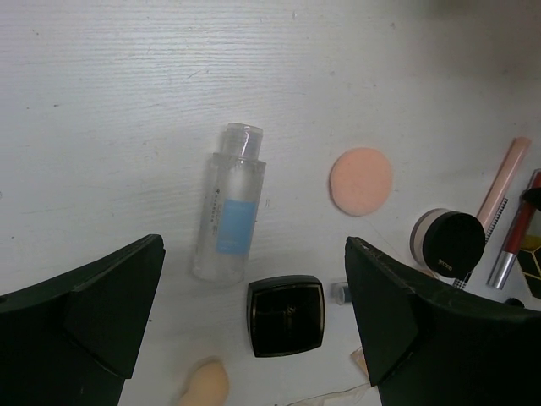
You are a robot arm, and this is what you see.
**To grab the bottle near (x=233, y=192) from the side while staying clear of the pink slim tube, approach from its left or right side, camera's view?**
left

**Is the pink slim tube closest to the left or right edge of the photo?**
right

